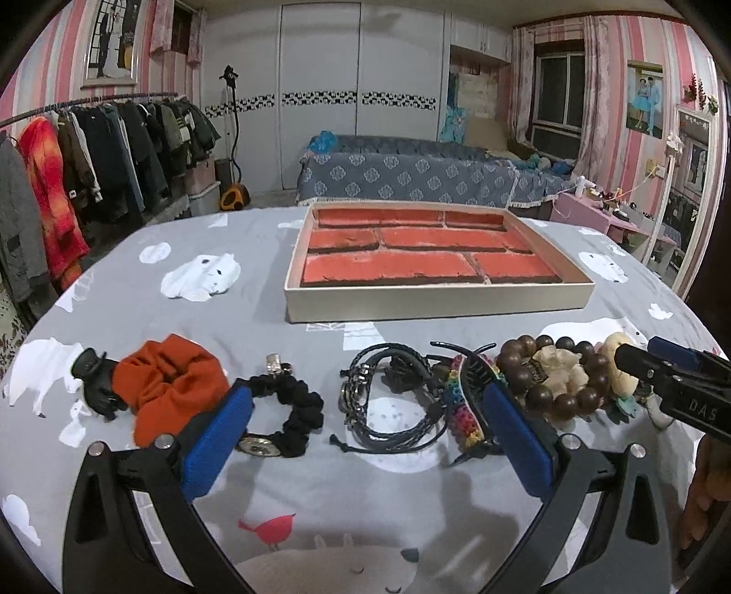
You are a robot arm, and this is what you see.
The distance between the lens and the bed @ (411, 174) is 140.6 centimetres.
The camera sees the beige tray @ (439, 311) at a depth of 24.0 centimetres.
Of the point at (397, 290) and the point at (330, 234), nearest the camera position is the point at (397, 290).
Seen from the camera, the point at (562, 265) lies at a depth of 29.9 centimetres.
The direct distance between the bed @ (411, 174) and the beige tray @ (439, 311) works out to 136.8 centimetres.
